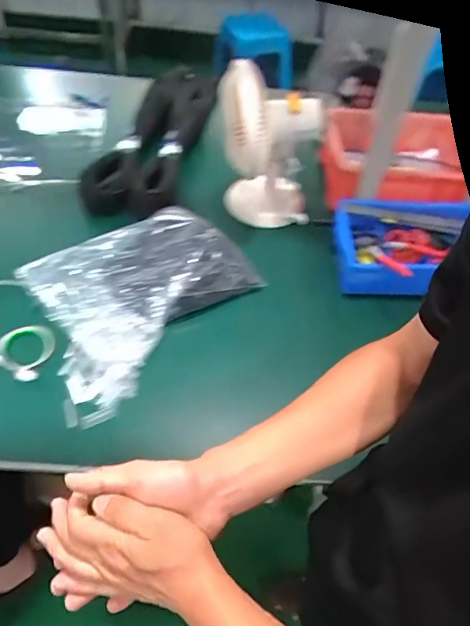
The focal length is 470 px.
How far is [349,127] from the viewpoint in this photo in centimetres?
109.5

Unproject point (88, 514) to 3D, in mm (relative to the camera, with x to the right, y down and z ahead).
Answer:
(-132, 183, 425)

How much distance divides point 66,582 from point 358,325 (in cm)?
70.5

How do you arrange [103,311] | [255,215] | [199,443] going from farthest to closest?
[255,215], [199,443], [103,311]

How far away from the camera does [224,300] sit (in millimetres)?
901

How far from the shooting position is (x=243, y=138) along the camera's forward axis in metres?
0.827

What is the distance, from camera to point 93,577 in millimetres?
418

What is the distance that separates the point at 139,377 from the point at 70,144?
2.289 feet

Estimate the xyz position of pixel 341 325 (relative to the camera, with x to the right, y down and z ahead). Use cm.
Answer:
(21.8, 2.6, 95.7)

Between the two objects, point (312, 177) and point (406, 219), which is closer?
point (406, 219)

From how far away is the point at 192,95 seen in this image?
1279mm

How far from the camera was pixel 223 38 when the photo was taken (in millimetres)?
2122

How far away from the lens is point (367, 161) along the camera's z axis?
971mm

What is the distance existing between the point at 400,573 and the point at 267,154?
0.730 m

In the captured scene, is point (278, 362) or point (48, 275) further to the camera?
point (278, 362)

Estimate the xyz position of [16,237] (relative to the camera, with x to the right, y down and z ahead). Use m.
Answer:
(-0.529, -0.183, 1.137)

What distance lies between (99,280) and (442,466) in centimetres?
66.3

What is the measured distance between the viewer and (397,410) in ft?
1.553

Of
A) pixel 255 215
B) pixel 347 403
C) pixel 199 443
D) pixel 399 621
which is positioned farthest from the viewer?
pixel 255 215

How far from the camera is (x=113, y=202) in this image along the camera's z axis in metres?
1.009

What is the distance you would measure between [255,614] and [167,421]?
1.844ft

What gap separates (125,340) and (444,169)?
925mm

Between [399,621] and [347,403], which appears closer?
[399,621]
